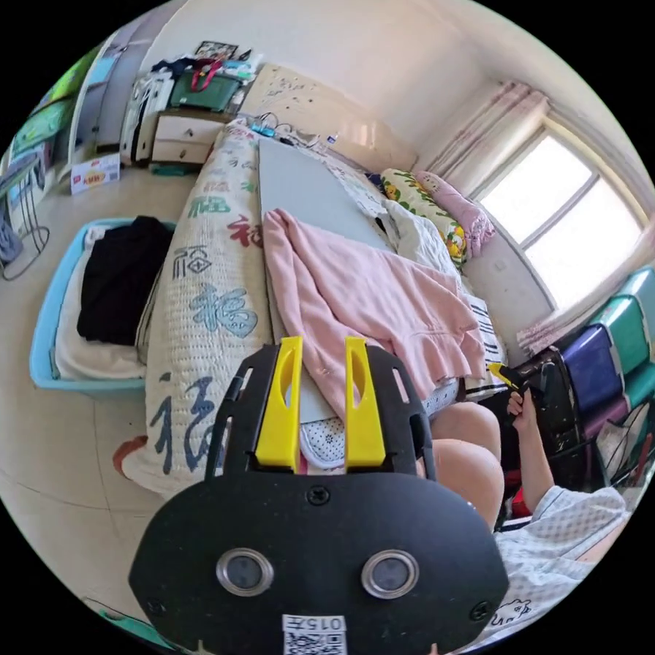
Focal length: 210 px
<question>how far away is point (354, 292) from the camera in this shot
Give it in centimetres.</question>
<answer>35.1 cm</answer>
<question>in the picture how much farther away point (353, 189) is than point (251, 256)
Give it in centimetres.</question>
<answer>76.1 cm</answer>
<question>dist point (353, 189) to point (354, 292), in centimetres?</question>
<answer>109.9 cm</answer>
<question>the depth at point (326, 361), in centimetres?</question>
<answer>24.9 cm</answer>
